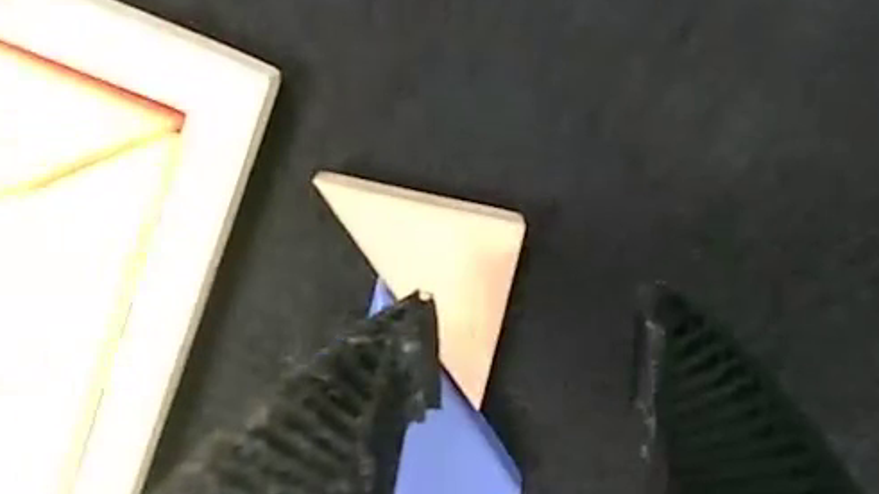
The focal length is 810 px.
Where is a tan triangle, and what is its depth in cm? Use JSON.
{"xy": [452, 249], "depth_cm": 13.6}
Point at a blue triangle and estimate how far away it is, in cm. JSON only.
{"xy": [459, 475], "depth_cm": 15.0}
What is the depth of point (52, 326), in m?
0.138
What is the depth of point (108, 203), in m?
0.132
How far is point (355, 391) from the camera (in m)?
0.105
